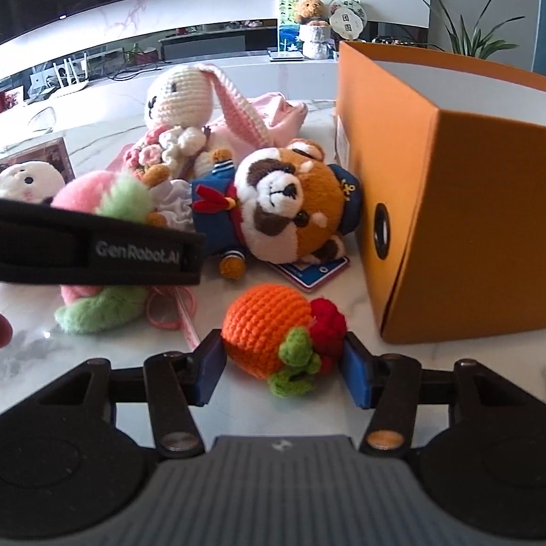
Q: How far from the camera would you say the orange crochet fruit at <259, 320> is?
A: 12.2 cm
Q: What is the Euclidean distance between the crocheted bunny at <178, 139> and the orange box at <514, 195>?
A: 19.9 cm
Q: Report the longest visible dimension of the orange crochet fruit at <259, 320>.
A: 3.5 cm
